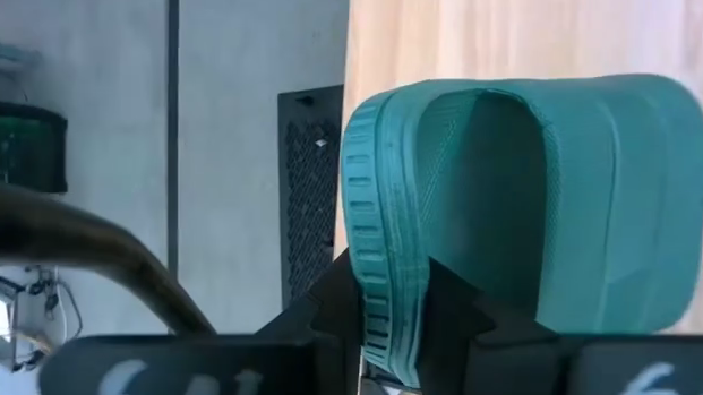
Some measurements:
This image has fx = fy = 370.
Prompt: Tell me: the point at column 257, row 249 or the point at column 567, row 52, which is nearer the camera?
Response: the point at column 567, row 52

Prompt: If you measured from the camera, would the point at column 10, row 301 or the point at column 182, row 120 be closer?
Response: the point at column 182, row 120

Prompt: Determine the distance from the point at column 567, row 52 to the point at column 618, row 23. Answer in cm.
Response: 3 cm

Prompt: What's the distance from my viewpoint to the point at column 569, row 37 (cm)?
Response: 24 cm

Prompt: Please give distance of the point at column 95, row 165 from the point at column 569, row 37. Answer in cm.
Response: 246 cm

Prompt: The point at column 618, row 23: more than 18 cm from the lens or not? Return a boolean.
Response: true

